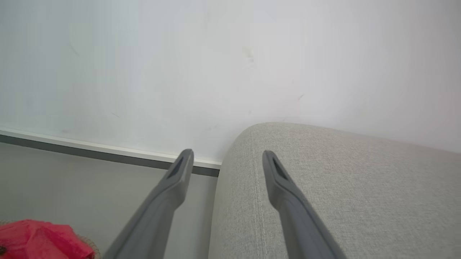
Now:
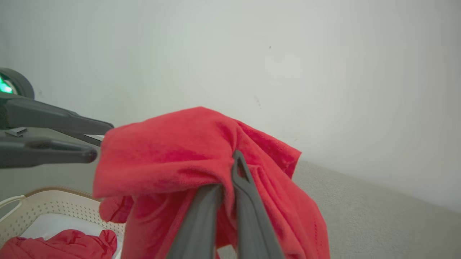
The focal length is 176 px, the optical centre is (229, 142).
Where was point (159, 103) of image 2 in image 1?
[108, 76]
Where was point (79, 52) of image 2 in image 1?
out of view
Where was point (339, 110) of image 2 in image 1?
[357, 53]
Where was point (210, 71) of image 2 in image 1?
[171, 14]
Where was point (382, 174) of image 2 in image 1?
[403, 131]
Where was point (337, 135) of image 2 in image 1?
[353, 89]
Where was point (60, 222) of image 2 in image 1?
out of view
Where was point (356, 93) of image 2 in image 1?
[378, 26]
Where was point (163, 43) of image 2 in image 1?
out of view
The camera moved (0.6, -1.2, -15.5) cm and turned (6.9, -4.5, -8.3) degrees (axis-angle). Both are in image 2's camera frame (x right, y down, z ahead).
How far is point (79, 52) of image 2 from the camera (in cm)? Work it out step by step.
In image 1: out of view, so can't triangulate
Depth ≈ 61.0 cm
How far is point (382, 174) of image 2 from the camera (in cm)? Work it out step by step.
In image 1: (403, 131)
Lens distortion: too large to triangulate
Depth ≈ 62.1 cm
